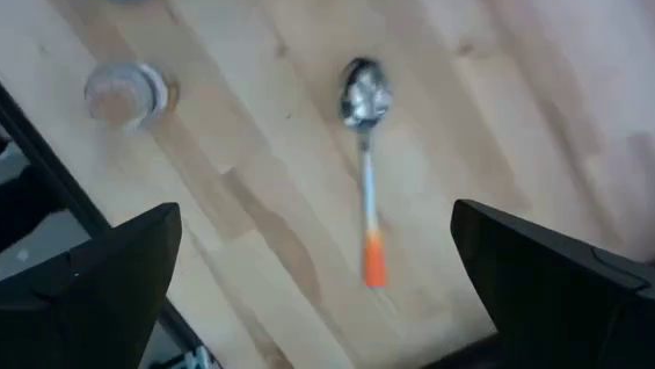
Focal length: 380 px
<question>Give the along-axis distance from the fingertip plane to the spoon.</question>
<answer>0.167 m.</answer>
<question>To grab the spoon, do I steer left or right?</question>
<answer>Right.</answer>
